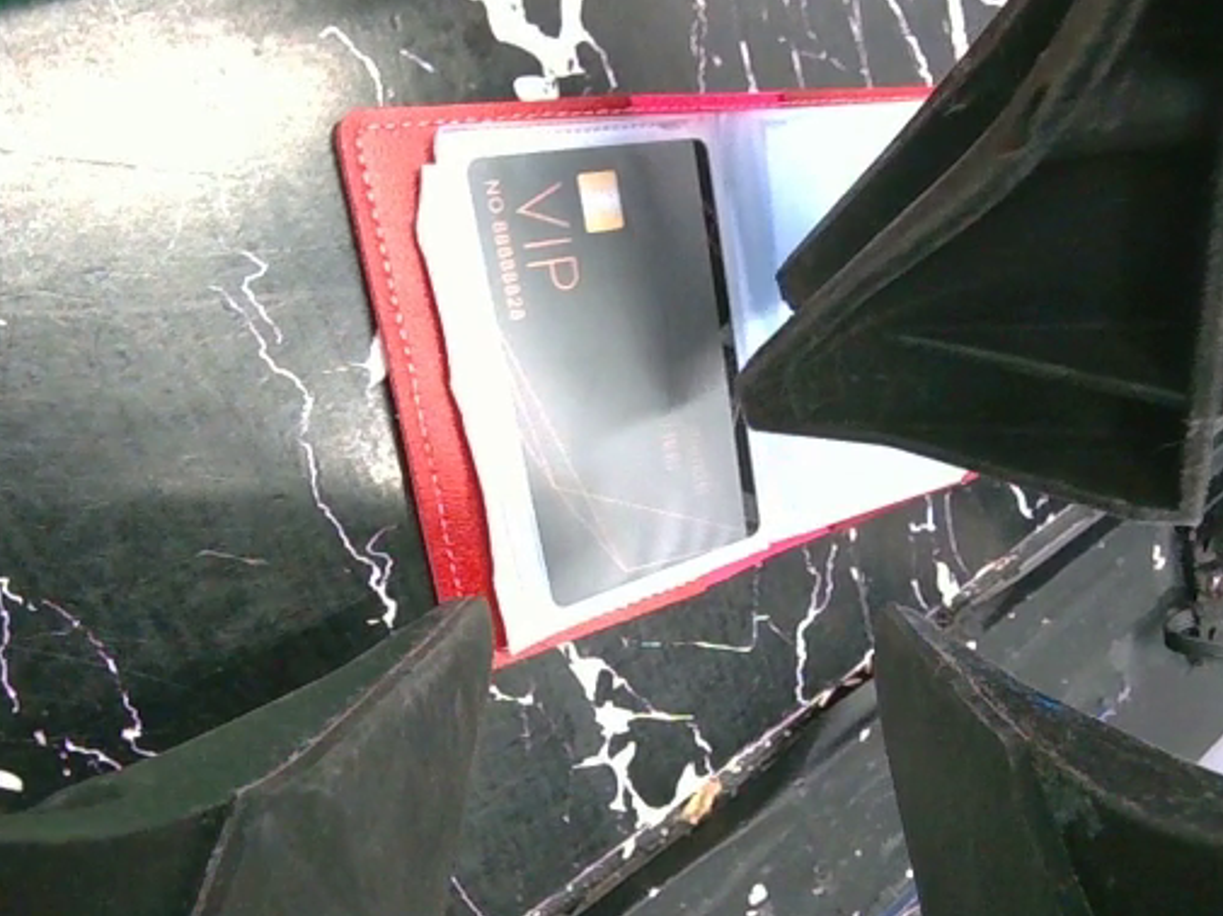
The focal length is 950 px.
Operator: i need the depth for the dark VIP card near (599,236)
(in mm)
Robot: Its depth is about 183mm.
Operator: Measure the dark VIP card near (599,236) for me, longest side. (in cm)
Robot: 8.5cm, roughly.
